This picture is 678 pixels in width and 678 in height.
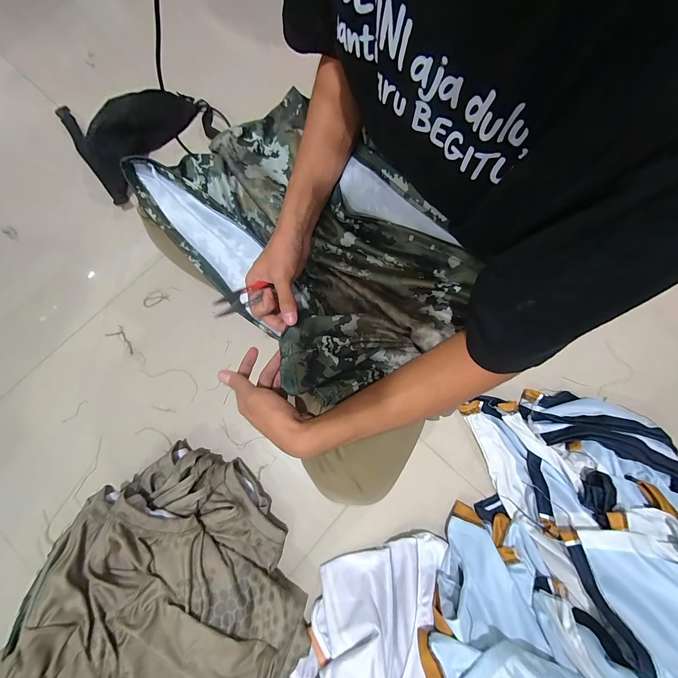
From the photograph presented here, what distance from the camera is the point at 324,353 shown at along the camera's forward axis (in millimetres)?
375

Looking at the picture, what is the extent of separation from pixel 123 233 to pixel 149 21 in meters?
1.653

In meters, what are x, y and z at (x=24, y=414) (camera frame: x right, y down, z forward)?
(-0.584, 0.140, 0.561)

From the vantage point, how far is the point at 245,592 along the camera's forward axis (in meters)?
0.455

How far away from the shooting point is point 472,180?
0.265m

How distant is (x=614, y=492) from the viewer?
44.8 cm

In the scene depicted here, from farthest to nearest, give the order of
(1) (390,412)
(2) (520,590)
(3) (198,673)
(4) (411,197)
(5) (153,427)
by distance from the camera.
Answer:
(5) (153,427), (2) (520,590), (3) (198,673), (4) (411,197), (1) (390,412)

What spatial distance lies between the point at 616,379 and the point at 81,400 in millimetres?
1022

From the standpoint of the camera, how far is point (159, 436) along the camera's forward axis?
554 mm

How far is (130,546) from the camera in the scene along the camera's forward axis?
0.431 metres

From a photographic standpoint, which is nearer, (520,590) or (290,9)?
(290,9)

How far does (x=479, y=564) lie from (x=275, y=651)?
328mm

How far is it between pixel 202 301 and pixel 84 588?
1.534ft

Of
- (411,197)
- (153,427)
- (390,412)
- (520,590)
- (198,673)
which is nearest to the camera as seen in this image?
(390,412)

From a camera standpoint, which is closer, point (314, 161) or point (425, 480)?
point (314, 161)

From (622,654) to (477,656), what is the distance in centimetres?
17.5

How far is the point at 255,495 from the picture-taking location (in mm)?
515

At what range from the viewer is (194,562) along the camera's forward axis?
455 mm

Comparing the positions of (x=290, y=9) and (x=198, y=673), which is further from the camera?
(x=198, y=673)

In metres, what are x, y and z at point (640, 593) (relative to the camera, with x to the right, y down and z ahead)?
(0.384, 0.323, 0.384)

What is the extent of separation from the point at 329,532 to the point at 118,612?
0.314m

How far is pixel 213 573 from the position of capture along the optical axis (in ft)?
1.503

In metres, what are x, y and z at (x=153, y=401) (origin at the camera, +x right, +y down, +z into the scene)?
(-0.350, 0.117, 0.569)
